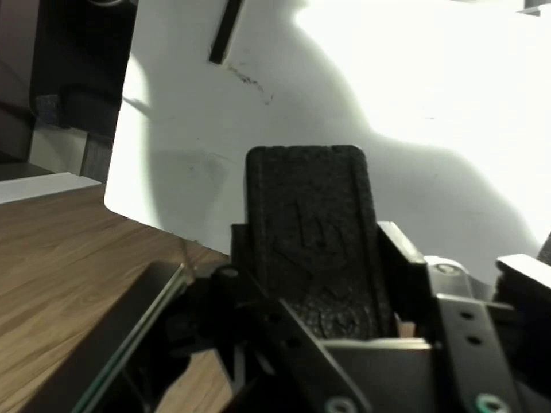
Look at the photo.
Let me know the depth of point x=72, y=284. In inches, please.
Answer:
Approximately 31.0 inches
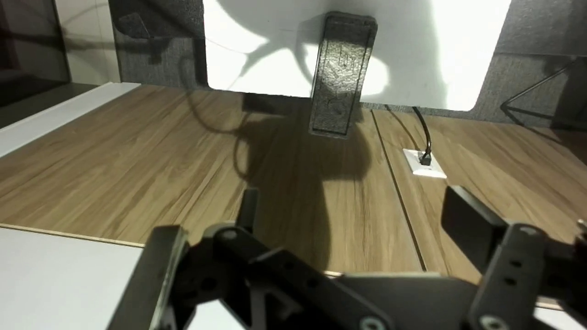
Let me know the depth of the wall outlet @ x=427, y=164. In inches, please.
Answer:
Approximately 35.8 inches
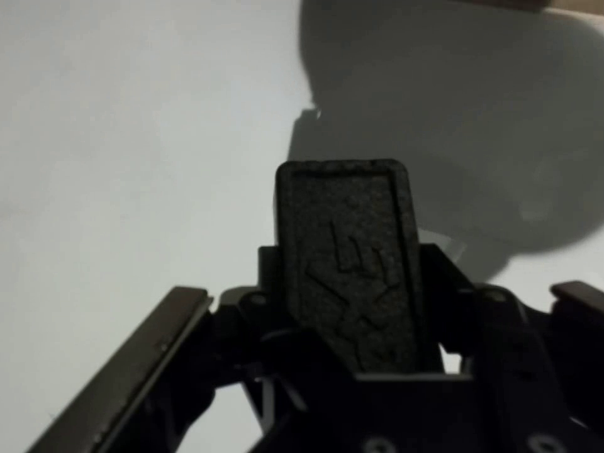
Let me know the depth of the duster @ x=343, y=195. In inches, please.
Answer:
Approximately 6.8 inches
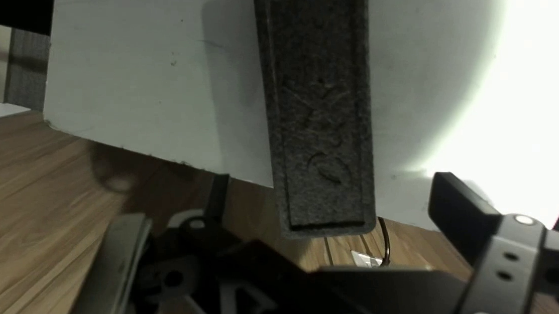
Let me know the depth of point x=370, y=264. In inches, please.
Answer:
Approximately 31.1 inches
